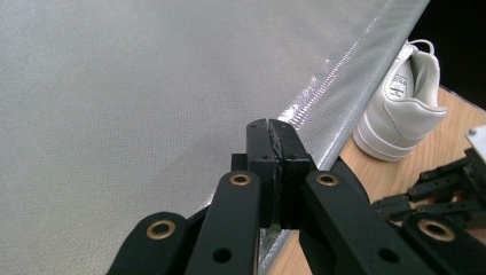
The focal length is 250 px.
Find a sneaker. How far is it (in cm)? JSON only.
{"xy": [401, 108], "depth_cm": 29.3}
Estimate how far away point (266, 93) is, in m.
0.137
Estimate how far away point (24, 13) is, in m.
0.133
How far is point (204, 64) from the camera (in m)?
0.140
